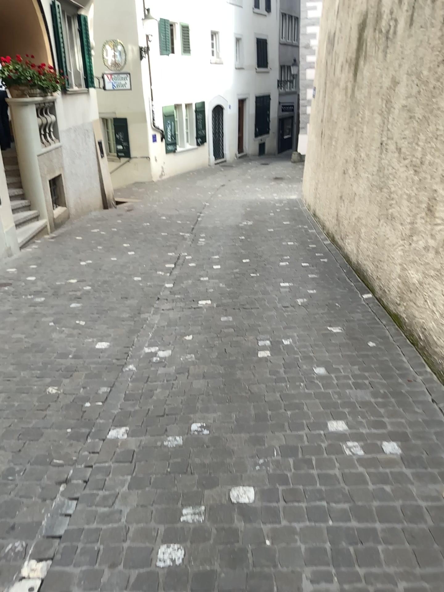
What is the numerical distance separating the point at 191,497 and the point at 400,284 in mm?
2516

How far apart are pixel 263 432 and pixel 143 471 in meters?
0.65

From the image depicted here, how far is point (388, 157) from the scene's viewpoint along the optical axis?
421 cm

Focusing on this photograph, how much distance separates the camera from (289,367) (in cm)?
334

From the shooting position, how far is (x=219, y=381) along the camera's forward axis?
3174 millimetres

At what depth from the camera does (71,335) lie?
4039 mm

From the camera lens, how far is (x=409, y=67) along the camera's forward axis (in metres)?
3.72

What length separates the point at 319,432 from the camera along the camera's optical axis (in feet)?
8.34

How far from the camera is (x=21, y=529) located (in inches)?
77.0

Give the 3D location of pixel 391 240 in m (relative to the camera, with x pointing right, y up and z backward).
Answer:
(1.42, 0.41, -4.11)

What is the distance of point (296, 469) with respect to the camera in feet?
7.40

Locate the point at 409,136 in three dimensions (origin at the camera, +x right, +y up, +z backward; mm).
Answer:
(1417, 1152, -3701)

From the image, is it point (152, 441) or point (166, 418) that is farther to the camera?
point (166, 418)

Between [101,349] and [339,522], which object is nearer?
[339,522]

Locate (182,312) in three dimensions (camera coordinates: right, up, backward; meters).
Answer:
(-0.35, -0.21, -4.52)

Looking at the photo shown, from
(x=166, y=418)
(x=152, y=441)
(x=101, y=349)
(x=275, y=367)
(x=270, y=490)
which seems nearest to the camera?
(x=270, y=490)

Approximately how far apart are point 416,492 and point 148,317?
2854 millimetres

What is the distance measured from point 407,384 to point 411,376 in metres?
0.11

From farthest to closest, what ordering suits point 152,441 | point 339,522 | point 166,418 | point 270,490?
point 166,418, point 152,441, point 270,490, point 339,522

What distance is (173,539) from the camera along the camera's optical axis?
1883mm

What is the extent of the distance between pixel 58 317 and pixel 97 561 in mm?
2969

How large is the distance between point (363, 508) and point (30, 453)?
1.60 meters
